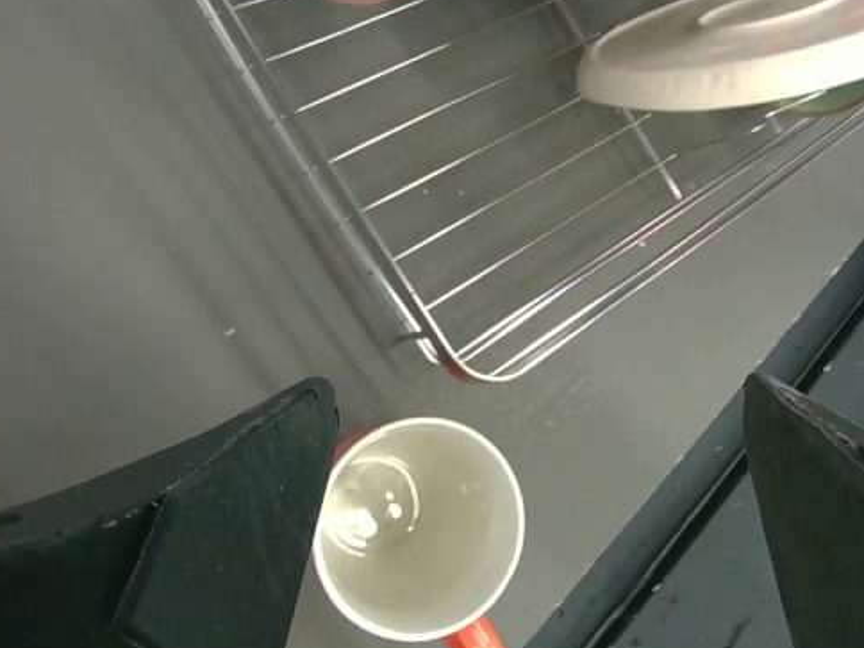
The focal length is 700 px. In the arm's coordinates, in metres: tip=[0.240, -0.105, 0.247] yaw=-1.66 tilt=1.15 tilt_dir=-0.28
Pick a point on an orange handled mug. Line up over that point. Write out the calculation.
Orange handled mug: at (418, 545)
Where the gripper would land: (405, 430)
Gap right in the image: about 0.024 m
Gap up in the image: about -0.050 m
Image right, in the arm's axes = (cos(yaw), sin(yaw)) = (cos(-1.66), sin(-1.66)) = (-0.089, -0.996)
Image up, in the arm's axes = (-sin(yaw), cos(yaw)) = (0.996, -0.089)
Move = gap right * image right + gap up * image up = 0.024 * (-0.089, -0.996) + (-0.050) * (0.996, -0.089) = (-0.052, -0.019) m
New position = tip + move = (0.240, -0.105) + (-0.052, -0.019) = (0.188, -0.124) m
Length of the move = sqrt((-0.052)^2 + (-0.019)^2) = 0.055 m
Already lined up (within 0.02 m)? 0.055 >= 0.02, so no
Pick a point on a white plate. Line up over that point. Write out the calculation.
White plate: at (802, 31)
Where the gripper would land: (405, 430)
Gap right in the image: about 0.153 m
Gap up in the image: about 0.173 m
Image right, in the arm's axes = (cos(yaw), sin(yaw)) = (cos(-1.66), sin(-1.66)) = (-0.089, -0.996)
Image up, in the arm's axes = (-sin(yaw), cos(yaw)) = (0.996, -0.089)
Move = gap right * image right + gap up * image up = 0.153 * (-0.089, -0.996) + 0.173 * (0.996, -0.089) = (0.159, -0.168) m
New position = tip + move = (0.240, -0.105) + (0.159, -0.168) = (0.399, -0.273) m
Length of the move = sqrt(0.159^2 + (-0.168)^2) = 0.231 m
Already lined up (within 0.02 m)? 0.231 >= 0.02, so no
